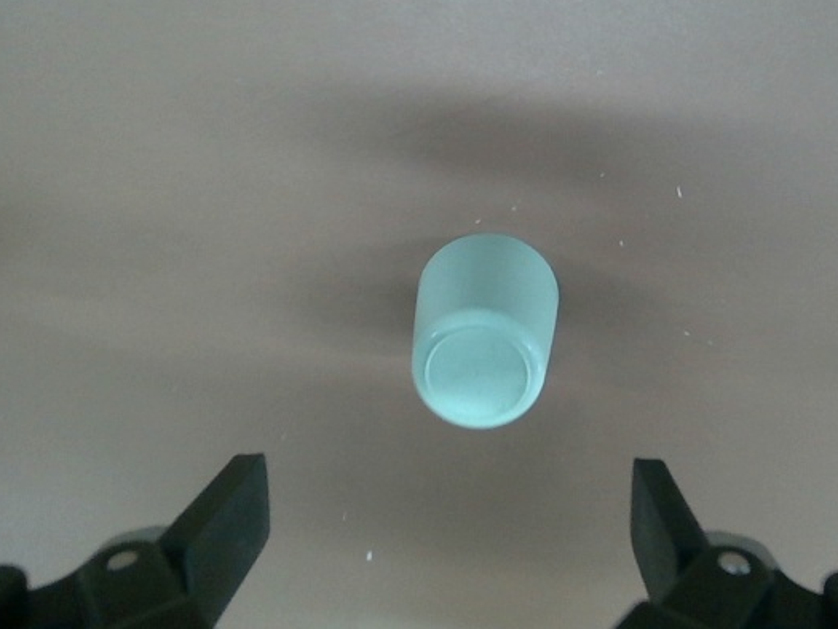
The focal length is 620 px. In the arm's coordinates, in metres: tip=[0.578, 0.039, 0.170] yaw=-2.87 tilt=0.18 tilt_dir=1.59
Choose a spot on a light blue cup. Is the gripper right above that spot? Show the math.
Light blue cup: pixel (487, 286)
Spot straight below the gripper: (478, 330)
Error right in the picture: about 0.002 m
Error up in the picture: about 0.008 m
Picture right, in the arm's axes = (cos(yaw), sin(yaw)) = (cos(-2.87), sin(-2.87)) = (-0.963, -0.268)
Picture up, in the arm's axes = (-sin(yaw), cos(yaw)) = (0.268, -0.963)
Move = error right * picture right + error up * picture up = 0.002 * (-0.963, -0.268) + 0.008 * (0.268, -0.963) = (0.000, -0.008) m
Goal = tip + move = (0.578, 0.039) + (0.000, -0.008) = (0.578, 0.031) m
Distance to move = sqrt(0.000^2 + (-0.008)^2) = 0.008 m
Lined up (within 0.02 m)? 0.008 < 0.02, so yes
